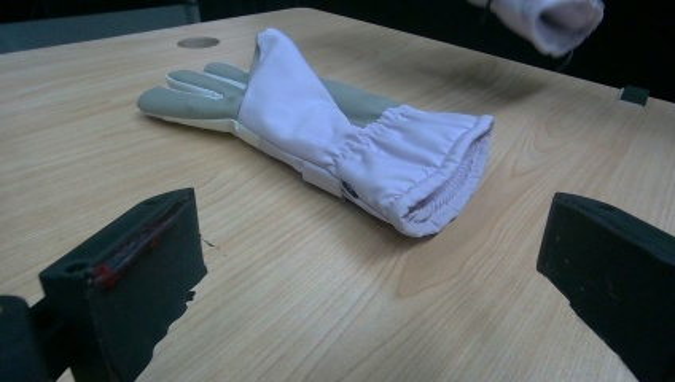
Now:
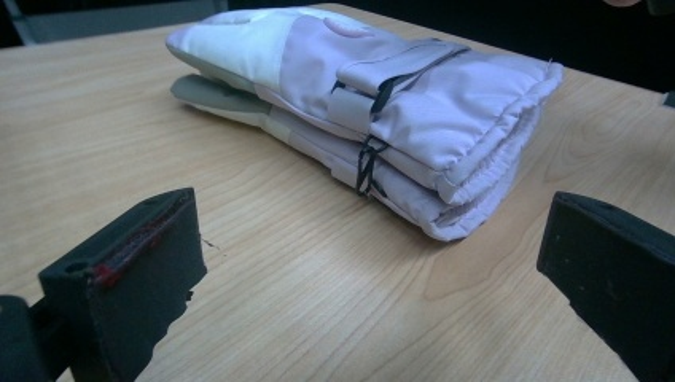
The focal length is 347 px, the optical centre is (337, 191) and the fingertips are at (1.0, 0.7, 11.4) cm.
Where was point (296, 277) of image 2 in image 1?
[277, 277]
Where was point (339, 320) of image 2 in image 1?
[314, 323]
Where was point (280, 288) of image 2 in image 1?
[263, 288]
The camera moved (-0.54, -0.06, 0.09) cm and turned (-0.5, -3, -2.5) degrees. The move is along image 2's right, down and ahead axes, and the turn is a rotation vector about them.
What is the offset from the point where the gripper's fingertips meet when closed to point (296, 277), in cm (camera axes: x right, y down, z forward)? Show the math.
Match in image 1: (277, 277)
Lens distortion: small, but the shift is too small to rely on once the turn is undone
Estimated depth: about 15.2 cm
Right of the camera = (x - centre x) * depth / focal length = (296 - 337) * 15.2 / 347 = -1.8 cm
Down from the camera = (y - centre y) * depth / focal length = (277 - 191) * 15.2 / 347 = 3.8 cm
Offset = (right, down, depth) - fingertips = (-1.8, 3.8, 15.2) - (1.0, 0.7, 11.4) = (-2.8, 3.1, 3.8) cm
Would closing now pinch that exact spot? no
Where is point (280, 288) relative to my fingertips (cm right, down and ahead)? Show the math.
Match in image 1: (263, 288)
Lens distortion: small, but the shift is too small to rely on once the turn is undone
Estimated depth: about 14.7 cm
Right of the camera = (x - centre x) * depth / focal length = (280 - 337) * 14.7 / 347 = -2.4 cm
Down from the camera = (y - centre y) * depth / focal length = (288 - 191) * 14.7 / 347 = 4.1 cm
Offset = (right, down, depth) - fingertips = (-2.4, 4.1, 14.7) - (1.0, 0.7, 11.4) = (-3.4, 3.4, 3.3) cm
Would closing now pinch that exact spot? no
